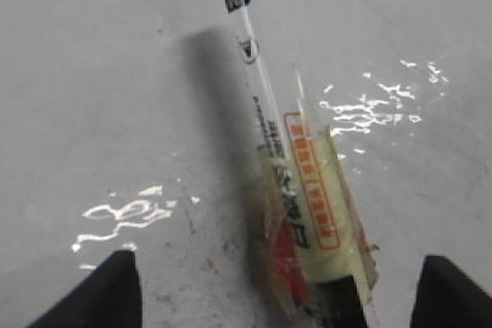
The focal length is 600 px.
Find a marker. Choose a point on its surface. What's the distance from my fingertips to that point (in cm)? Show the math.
Where the fingertips would meet: pixel (279, 295), depth ≈ 11.6 cm
Marker: pixel (296, 149), depth ≈ 14.0 cm
Forward = object depth - fingertip depth = 14.0 - 11.6 = 2.4 cm
Right of the fingertips ≈ 0.4 cm
Down from the fingertips ≈ -2.7 cm
Straight-line distance = sqrt(forward^2 + right^2 + down^2) = sqrt(2.4^2 + 0.4^2 + (-2.7)^2) = 3.6 cm
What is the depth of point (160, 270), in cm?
15.0
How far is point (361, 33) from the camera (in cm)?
20.0
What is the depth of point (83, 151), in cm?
14.5
